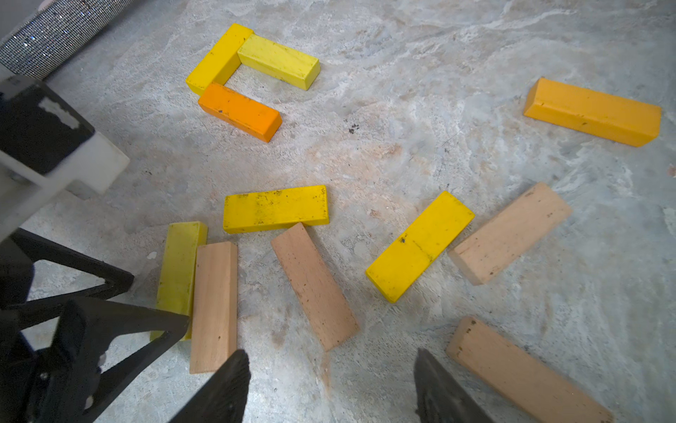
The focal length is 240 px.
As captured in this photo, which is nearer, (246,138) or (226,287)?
(226,287)

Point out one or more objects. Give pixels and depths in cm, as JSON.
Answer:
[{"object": "tan block", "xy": [314, 286], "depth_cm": 18.0}]

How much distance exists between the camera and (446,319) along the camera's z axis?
0.18 meters

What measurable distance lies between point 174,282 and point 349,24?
320mm

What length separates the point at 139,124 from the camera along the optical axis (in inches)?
10.62

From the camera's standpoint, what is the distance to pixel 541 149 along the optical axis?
211mm

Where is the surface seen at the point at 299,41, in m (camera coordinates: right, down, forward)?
(-0.034, -0.204, 0.284)

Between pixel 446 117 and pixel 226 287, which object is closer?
pixel 226 287

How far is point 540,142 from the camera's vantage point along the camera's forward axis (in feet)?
0.70

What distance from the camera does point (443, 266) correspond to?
188mm

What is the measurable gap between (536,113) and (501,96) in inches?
1.35

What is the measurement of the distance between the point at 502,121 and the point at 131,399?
38.5cm

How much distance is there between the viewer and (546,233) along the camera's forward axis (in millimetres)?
189

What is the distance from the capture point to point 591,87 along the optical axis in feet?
0.73

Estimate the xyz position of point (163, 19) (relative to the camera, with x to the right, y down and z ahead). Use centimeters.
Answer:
(-22.3, -26.0, 32.4)

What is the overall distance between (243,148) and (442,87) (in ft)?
0.70

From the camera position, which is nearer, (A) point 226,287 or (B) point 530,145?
(A) point 226,287

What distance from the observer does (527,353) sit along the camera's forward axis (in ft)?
0.55
